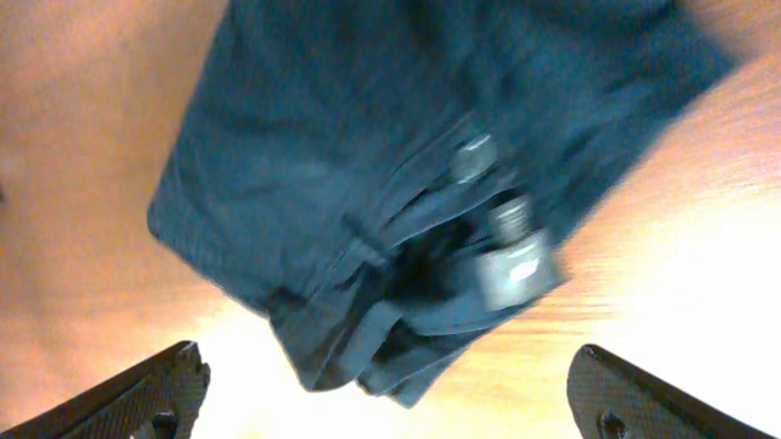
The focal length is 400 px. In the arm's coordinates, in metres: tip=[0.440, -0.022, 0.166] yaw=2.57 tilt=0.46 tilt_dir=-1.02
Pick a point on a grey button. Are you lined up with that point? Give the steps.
Grey button: pixel (476, 156)
Going straight down, the gripper lands at: (497, 220)
Offset right in the image ≈ -0.014 m
Offset up in the image ≈ 0.036 m
Image right, in the arm's axes = (cos(yaw), sin(yaw)) = (cos(2.57), sin(2.57)) = (-0.841, 0.541)
Image up, in the arm's axes = (-sin(yaw), cos(yaw)) = (-0.541, -0.841)
Move = offset right × image right + offset up × image up = -0.014 × (-0.841, 0.541) + 0.036 × (-0.541, -0.841) = (-0.008, -0.038) m
Goal = tip + move = (0.440, -0.022) + (-0.008, -0.038) = (0.432, -0.060) m
Length of the move = √((-0.008)² + (-0.038)²) = 0.039 m
Lined up (within 0.02 m)? 0.039 ≥ 0.02, so no
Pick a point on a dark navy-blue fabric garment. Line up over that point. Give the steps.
Dark navy-blue fabric garment: pixel (313, 207)
Going straight down, the gripper lands at: (497, 220)
Offset right in the image ≈ -0.130 m
Offset up in the image ≈ -0.004 m
Image right, in the arm's axes = (cos(yaw), sin(yaw)) = (cos(2.57), sin(2.57)) = (-0.841, 0.541)
Image up, in the arm's axes = (-sin(yaw), cos(yaw)) = (-0.541, -0.841)
Move = offset right × image right + offset up × image up = -0.130 × (-0.841, 0.541) + (-0.004) × (-0.541, -0.841) = (0.111, -0.067) m
Goal = tip + move = (0.440, -0.022) + (0.111, -0.067) = (0.551, -0.089) m
Length of the move = √(0.111² + (-0.067)²) = 0.130 m
Already lined up (within 0.02 m)? 0.130 ≥ 0.02, so no
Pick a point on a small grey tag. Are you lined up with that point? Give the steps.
Small grey tag: pixel (519, 274)
Going straight down, the gripper lands at: (497, 220)
Offset right in the image ≈ 0.015 m
Offset up in the image ≈ -0.033 m
Image right, in the arm's axes = (cos(yaw), sin(yaw)) = (cos(2.57), sin(2.57)) = (-0.841, 0.541)
Image up, in the arm's axes = (-sin(yaw), cos(yaw)) = (-0.541, -0.841)
Move = offset right × image right + offset up × image up = 0.015 × (-0.841, 0.541) + (-0.033) × (-0.541, -0.841) = (0.005, 0.036) m
Goal = tip + move = (0.440, -0.022) + (0.005, 0.036) = (0.445, 0.014) m
Length of the move = √(0.005² + 0.036²) = 0.036 m
Lined up (within 0.02 m)? 0.036 ≥ 0.02, so no
